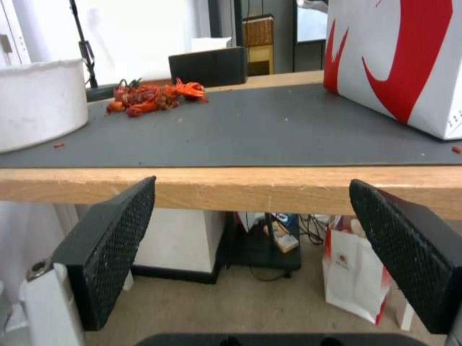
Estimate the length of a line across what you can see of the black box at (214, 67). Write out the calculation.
Real span ~ 23.9 cm
Endpoints: (170, 73), (247, 64)
Apparent span = sqrt((247 - 170)**2 + (73 - 64)**2) = 78 px
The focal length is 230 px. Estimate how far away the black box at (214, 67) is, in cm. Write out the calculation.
Depth = focal length * real span / apparent span = 230 * 23.9 / 78 = 70.5 cm
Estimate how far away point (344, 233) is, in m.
0.905
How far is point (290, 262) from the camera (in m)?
1.136
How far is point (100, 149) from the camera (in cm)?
32.5
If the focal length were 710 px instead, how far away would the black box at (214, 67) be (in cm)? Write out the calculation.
Depth = focal length * real span / apparent span = 710 * 23.9 / 78 = 217.6 cm
